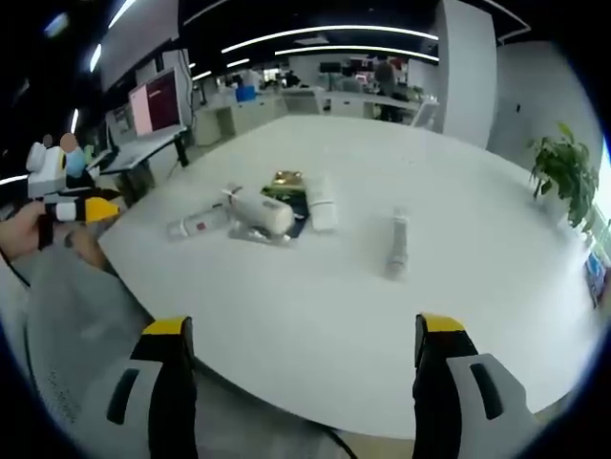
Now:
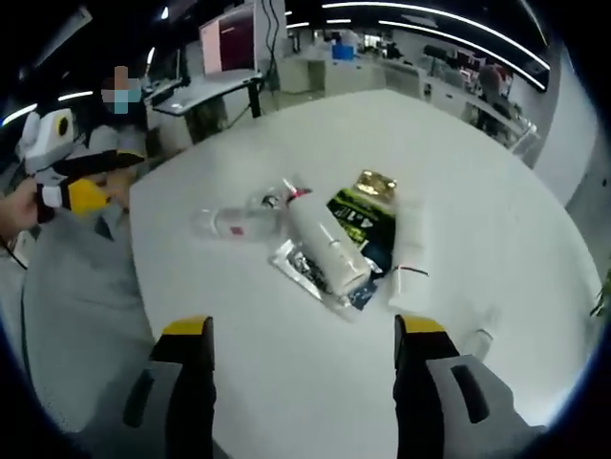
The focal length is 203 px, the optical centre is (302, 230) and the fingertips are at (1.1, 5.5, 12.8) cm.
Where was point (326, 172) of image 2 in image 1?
[251, 180]
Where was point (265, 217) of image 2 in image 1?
[219, 212]
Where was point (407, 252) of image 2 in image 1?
[315, 198]
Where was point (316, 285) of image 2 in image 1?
[263, 236]
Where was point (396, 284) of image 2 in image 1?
[313, 214]
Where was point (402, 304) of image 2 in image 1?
[320, 225]
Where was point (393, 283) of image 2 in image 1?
[311, 217]
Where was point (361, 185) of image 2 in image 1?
[277, 180]
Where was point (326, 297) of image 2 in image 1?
[272, 240]
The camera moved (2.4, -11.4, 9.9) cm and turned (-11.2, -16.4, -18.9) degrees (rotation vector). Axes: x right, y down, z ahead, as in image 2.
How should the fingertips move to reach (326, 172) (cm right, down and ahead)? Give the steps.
Match in image 1: (251, 180)
Lens distortion: small
With the camera's turn undone = (251, 180) rotated by (11.2, 16.4, 18.9) degrees = (334, 132)
Disparity in y = 132 - 172 = -40 px
Pixels from centre = 132 - 230 = -98 px
Depth = (focal length × move down - pixels from centre × move ahead) / disparity = (203 × (-11.4) - (-98) × 9.9) / (-40) = (-2314.2 - (-970.2)) / (-40) = -1344 / (-40) = 33.6 cm
Right of the camera ≈ 4.2 cm
Down from the camera ≈ -9.9 cm
From the fingertips = (right, down, depth) - fingertips = (4.2, -9.9, 33.6) - (1.1, 5.5, 12.8) = (3.1, -15.4, 20.8) cm
Between the fingers? no
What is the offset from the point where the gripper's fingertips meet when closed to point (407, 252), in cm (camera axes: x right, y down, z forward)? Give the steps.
Match in image 1: (315, 198)
Lens distortion: small
With the camera's turn undone = (315, 198) rotated by (11.2, 16.4, 18.9) degrees = (396, 169)
Disparity in y = 169 - 252 = -83 px
Pixels from centre = 169 - 230 = -61 px
Depth = (focal length × move down - pixels from centre × move ahead) / disparity = (203 × (-11.4) - (-61) × 9.9) / (-83) = (-2314.2 - (-603.9)) / (-83) = -1710.3 / (-83) = 20.6 cm
Right of the camera ≈ 11.8 cm
Down from the camera ≈ 2.5 cm
From the fingertips = (right, down, depth) - fingertips = (11.8, 2.5, 20.6) - (1.1, 5.5, 12.8) = (10.7, -3.0, 7.8) cm
Between the fingers? no
